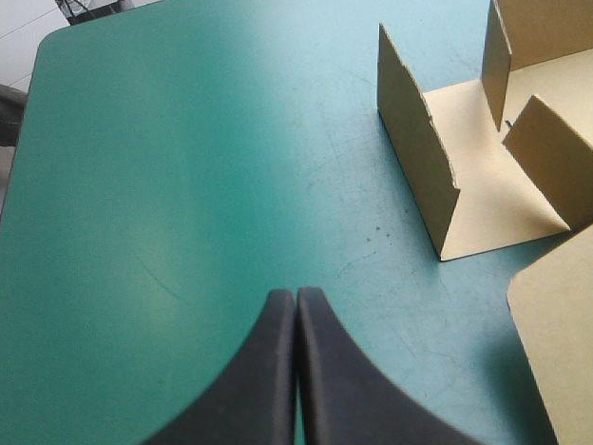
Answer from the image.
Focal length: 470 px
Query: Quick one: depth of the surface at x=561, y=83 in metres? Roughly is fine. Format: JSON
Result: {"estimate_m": 0.45}
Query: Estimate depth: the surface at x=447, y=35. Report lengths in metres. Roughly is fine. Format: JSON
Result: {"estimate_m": 0.51}
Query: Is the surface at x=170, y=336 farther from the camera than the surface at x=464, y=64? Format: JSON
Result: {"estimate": false}
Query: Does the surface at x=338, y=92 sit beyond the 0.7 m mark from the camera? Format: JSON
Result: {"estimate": false}
